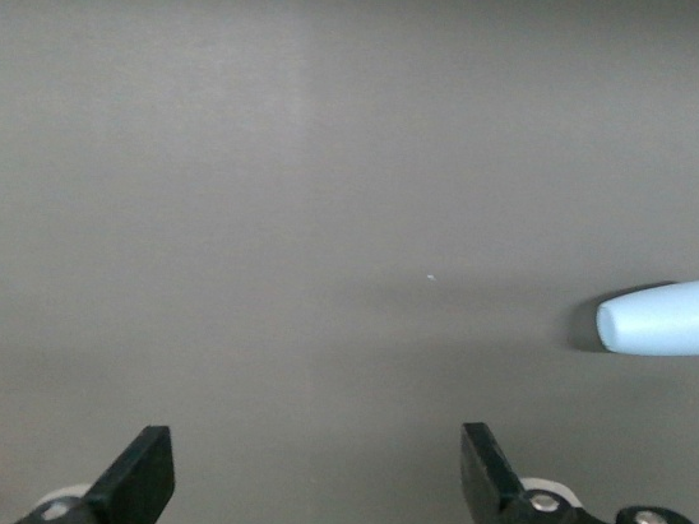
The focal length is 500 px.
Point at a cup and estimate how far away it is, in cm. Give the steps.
Pixel: (667, 319)
Endpoints: (663, 286), (671, 355)
Span in pixels = sqrt((671 - 663)^2 + (355 - 286)^2) = 69 px
Real span ≈ 7.1 cm
Depth = focal length * real span / span in pixels = 500 * 7.1 / 69 = 51.4 cm
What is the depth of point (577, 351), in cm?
56.3
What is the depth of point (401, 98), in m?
0.504
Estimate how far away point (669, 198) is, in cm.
52.7
